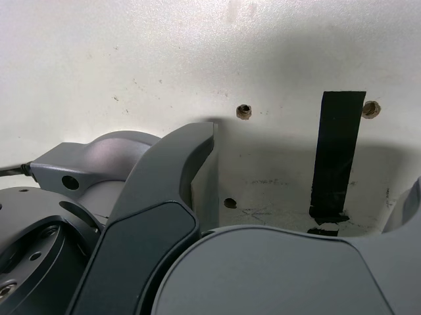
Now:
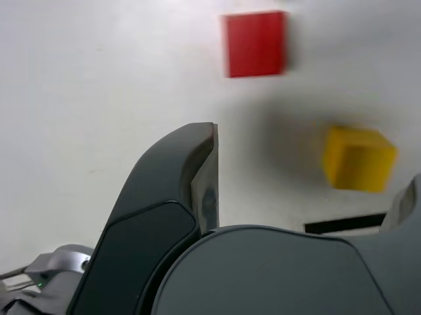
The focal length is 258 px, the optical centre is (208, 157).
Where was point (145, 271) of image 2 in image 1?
on the gripper
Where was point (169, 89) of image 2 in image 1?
out of view
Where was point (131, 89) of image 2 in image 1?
out of view
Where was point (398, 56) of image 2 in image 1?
out of view
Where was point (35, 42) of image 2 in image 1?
out of view
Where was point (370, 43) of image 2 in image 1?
out of view
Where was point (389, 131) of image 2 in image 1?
out of view
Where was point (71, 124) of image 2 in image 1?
out of view
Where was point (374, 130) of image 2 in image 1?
out of view
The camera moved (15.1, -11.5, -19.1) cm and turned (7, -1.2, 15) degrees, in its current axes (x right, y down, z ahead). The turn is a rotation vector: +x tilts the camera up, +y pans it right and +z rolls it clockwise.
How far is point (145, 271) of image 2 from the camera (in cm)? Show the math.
Match in image 1: it moves with the camera, so can't triangulate
Depth: about 6.0 cm
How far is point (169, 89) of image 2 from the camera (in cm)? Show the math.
Match in image 1: out of view, so can't triangulate
Depth: about 22.5 cm
